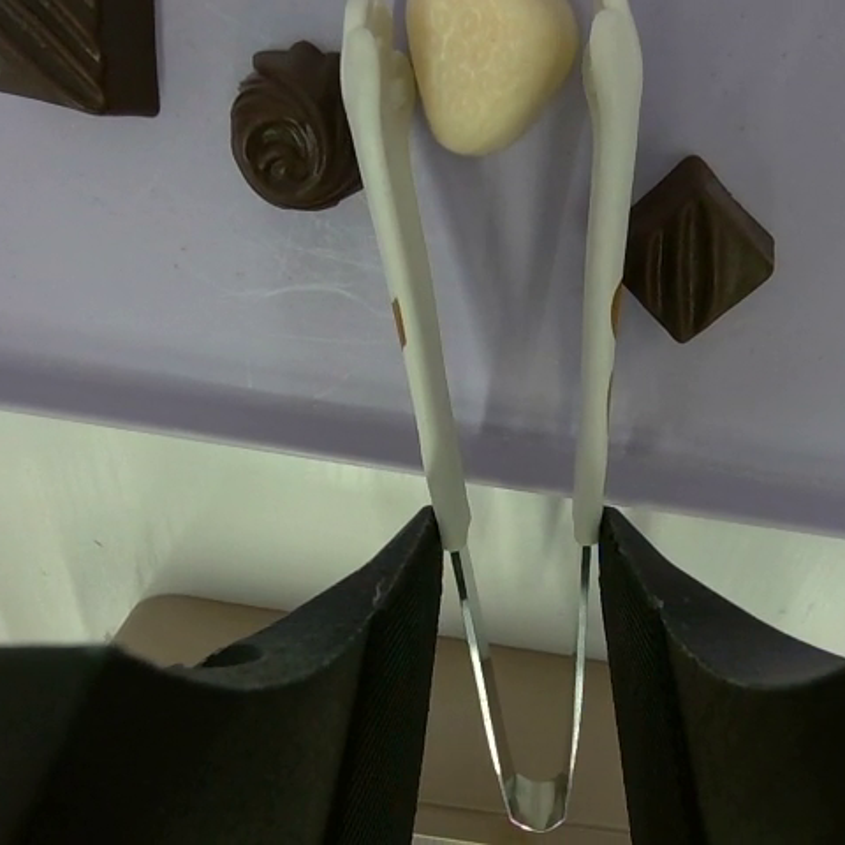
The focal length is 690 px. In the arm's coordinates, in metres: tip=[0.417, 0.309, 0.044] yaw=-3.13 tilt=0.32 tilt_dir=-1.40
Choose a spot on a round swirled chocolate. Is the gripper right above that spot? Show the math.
Round swirled chocolate: at (293, 145)
Spot straight below the gripper: (523, 462)
Gap right in the picture ≈ -0.039 m
Gap up in the picture ≈ 0.075 m
Picture right, in the arm's axes = (cos(yaw), sin(yaw)) = (cos(-3.13), sin(-3.13)) = (-1.000, -0.012)
Picture up, in the arm's axes = (-sin(yaw), cos(yaw)) = (0.012, -1.000)
Move = gap right * picture right + gap up * picture up = -0.039 * (-1.000, -0.012) + 0.075 * (0.012, -1.000) = (0.040, -0.075) m
Target = tip + move = (0.417, 0.309) + (0.040, -0.075) = (0.457, 0.234) m
Length of the move = sqrt(0.040^2 + (-0.075)^2) = 0.085 m
Lined up (within 0.02 m)? 0.085 >= 0.02, so no
